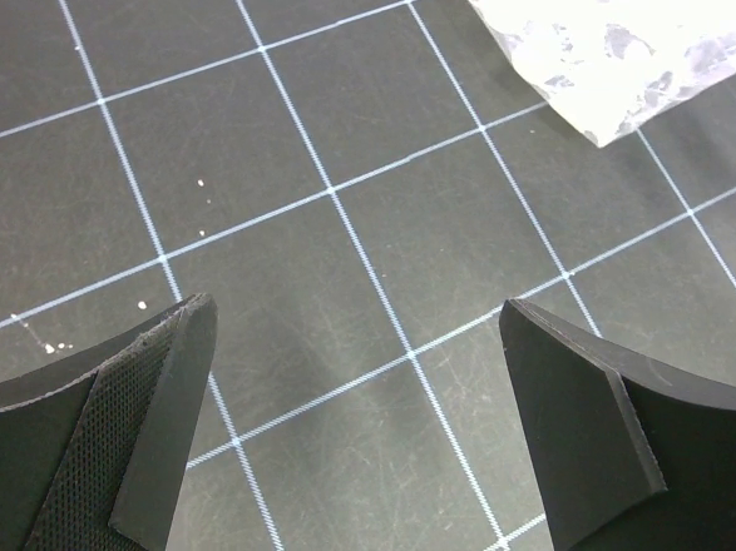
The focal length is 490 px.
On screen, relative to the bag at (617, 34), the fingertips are lower.
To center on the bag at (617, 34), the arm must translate right.
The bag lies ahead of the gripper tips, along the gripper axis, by 253 millimetres.
